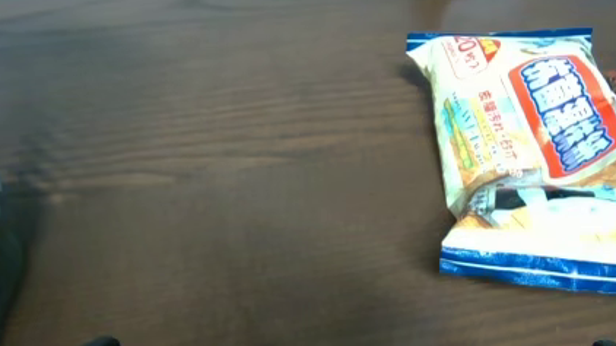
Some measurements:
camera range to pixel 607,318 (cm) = 21.6
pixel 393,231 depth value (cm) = 26.7
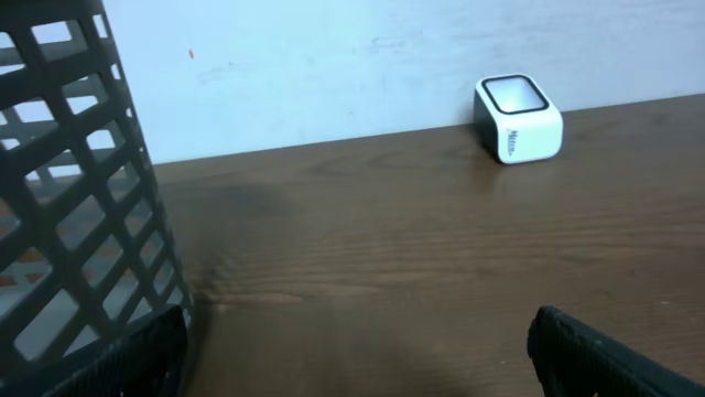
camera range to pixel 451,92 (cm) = 59.8
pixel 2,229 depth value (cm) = 12.2
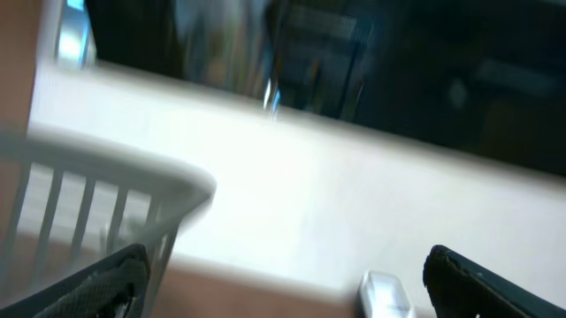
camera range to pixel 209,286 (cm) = 55.4
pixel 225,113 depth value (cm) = 60.7
